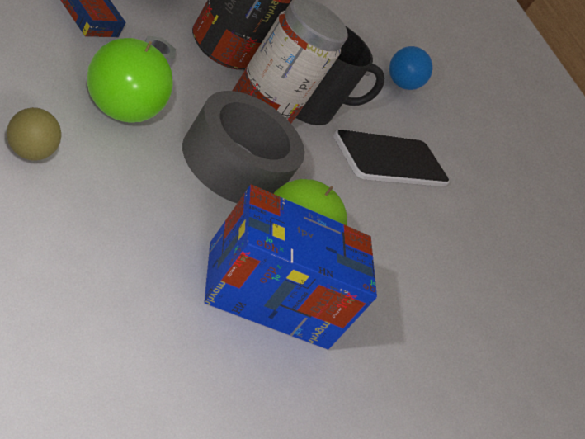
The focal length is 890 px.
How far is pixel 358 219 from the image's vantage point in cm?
92.1

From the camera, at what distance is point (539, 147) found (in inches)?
50.67

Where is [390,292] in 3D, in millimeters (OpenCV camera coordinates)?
(96, 71, 865)

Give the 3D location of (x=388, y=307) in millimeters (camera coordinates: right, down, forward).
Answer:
(91, 84, 847)

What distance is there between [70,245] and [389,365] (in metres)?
0.298

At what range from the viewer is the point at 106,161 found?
2.558ft

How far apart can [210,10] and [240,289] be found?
14.87 inches

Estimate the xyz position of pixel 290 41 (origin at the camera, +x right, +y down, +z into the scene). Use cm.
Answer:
(-0.2, -17.1, 85.8)

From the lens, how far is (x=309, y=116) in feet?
3.251

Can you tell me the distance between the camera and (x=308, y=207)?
776 mm

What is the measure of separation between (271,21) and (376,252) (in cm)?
27.3

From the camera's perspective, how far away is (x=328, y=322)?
739 millimetres

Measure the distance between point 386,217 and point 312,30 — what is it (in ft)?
0.728

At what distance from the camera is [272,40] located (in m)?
0.873

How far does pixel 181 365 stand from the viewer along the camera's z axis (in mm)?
668

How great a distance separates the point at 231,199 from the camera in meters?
0.830

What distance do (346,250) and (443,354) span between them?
17.7cm
